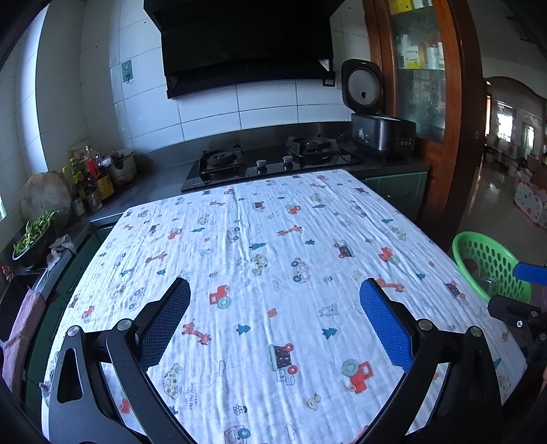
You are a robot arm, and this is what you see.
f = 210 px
In this picture, how far from the camera is the surface at (321, 173)? -> ~68 centimetres
Give the depth of the surface at (219, 320) relative to the camera. -> ~26 centimetres
Give the depth of the surface at (445, 166) relative to the camera. -> ~73 centimetres
Can you tell me which is farther away, the surface at (158, 215) or the surface at (146, 121)? -> the surface at (146, 121)
closer one? the surface at (107, 275) / the surface at (255, 117) -> the surface at (107, 275)
